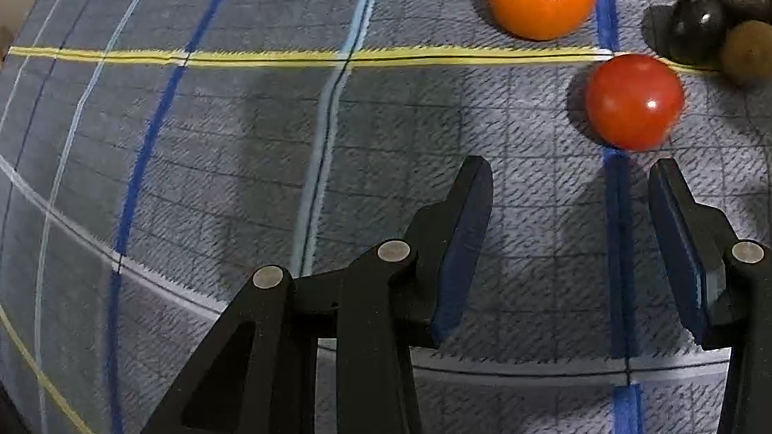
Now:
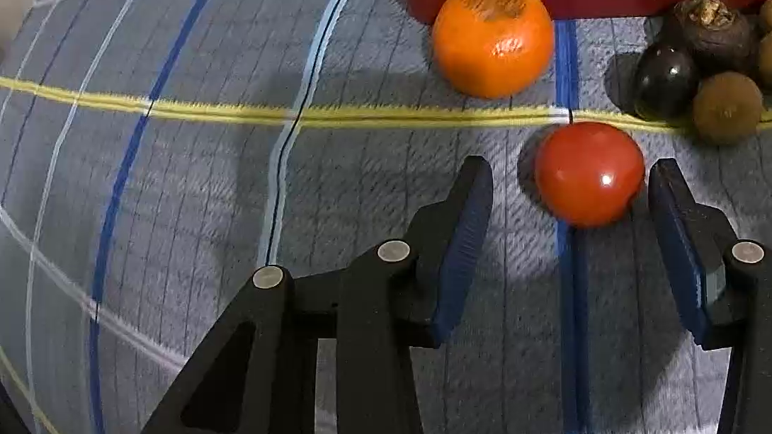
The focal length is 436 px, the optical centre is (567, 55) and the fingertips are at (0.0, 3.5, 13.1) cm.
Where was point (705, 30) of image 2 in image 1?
out of view
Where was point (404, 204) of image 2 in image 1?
[457, 135]
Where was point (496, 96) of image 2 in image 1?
[544, 38]
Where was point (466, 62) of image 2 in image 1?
[520, 4]
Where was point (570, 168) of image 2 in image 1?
[618, 95]
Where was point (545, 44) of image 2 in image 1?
out of view
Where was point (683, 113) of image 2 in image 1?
[712, 58]
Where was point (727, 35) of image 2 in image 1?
out of view
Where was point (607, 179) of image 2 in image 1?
[652, 104]
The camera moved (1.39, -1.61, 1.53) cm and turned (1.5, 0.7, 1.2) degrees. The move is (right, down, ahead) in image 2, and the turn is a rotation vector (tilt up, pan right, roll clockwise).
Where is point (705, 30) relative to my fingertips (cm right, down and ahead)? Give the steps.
Same point in image 1: out of view, so can't triangulate
Estimated depth: about 15.1 cm
Right of the camera = (x - centre x) * depth / focal length = (705 - 567) * 15.1 / 436 = 4.8 cm
Down from the camera = (y - centre y) * depth / focal length = (30 - 55) * 15.1 / 436 = -0.9 cm
Offset = (right, down, depth) - fingertips = (4.8, -0.9, 15.1) - (0.0, 3.5, 13.1) = (4.8, -4.4, 2.0) cm
Between the fingers? no
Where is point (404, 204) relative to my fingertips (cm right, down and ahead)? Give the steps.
Same point in image 1: (457, 135)
Lens distortion: too large to triangulate
Estimated depth: about 12.7 cm
Right of the camera: about -5.2 cm
Down from the camera: about 4.8 cm
Offset = (right, down, depth) - fingertips = (-5.2, 4.8, 12.7) - (0.0, 3.5, 13.1) = (-5.2, 1.3, -0.4) cm
Between the fingers? no
